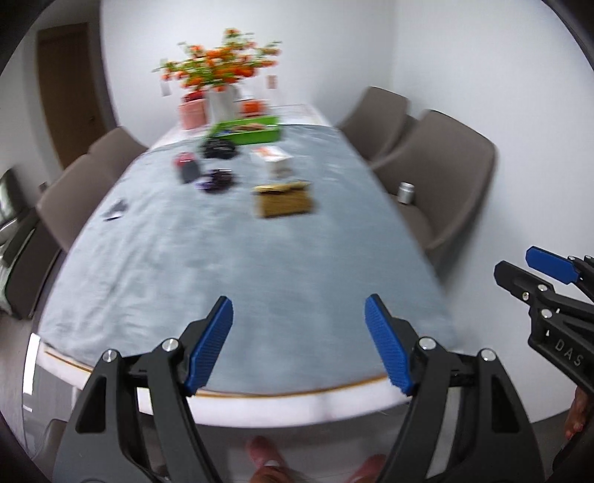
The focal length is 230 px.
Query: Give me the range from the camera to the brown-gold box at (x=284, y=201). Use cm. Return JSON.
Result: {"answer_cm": 39.9}
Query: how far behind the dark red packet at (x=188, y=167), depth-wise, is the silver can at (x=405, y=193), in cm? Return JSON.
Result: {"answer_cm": 37.8}
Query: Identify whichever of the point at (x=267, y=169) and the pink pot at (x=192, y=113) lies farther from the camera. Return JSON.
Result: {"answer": "pink pot at (x=192, y=113)"}
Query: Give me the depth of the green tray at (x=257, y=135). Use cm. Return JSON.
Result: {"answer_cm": 64.3}
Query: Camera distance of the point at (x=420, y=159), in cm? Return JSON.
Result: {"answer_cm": 79.1}
